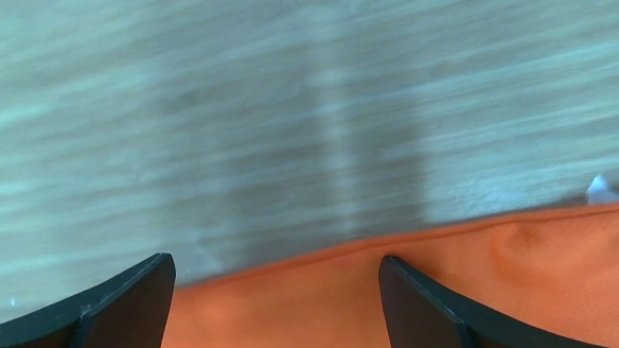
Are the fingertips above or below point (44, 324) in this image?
above
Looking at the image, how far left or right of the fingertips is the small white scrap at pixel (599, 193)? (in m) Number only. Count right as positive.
0.105
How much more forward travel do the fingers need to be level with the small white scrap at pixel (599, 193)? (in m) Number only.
0.009
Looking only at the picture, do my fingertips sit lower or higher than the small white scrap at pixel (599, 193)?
lower
